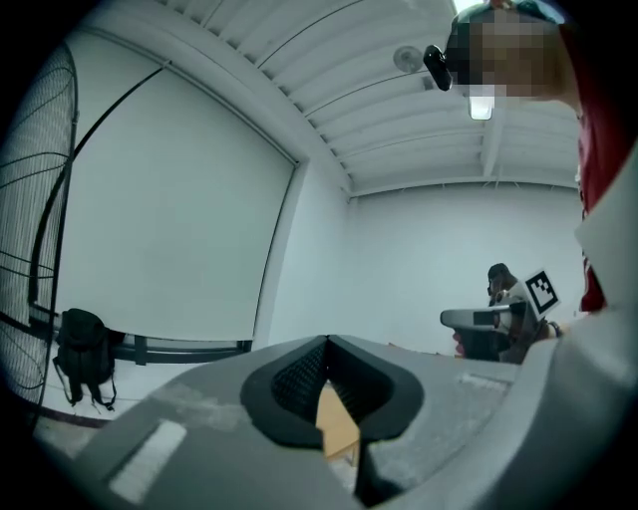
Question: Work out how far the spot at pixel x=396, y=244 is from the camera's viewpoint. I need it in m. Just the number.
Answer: 1.82

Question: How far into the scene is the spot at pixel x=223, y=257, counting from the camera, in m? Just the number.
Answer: 1.04

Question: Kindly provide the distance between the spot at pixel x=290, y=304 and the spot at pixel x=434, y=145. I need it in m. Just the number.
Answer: 2.37

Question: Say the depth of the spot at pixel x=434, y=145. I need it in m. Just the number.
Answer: 1.28

